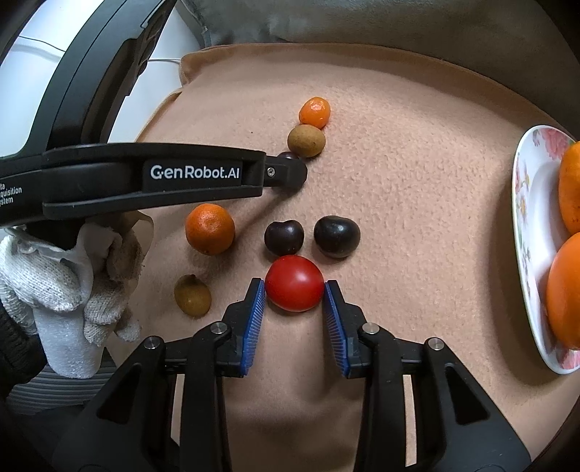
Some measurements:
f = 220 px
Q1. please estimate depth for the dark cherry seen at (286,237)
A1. I'd estimate 13.1 cm.

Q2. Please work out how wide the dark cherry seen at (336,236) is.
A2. It measures about 2.6 cm.

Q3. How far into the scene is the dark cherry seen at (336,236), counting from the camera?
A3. Somewhere near 11.9 cm.

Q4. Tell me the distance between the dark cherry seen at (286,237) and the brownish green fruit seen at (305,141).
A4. Roughly 6.9 cm in a straight line.

